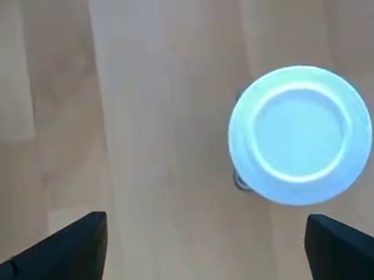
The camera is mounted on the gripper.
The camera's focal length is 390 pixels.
object width the white-capped jar at (298, 135) (centimeters) = 4.4
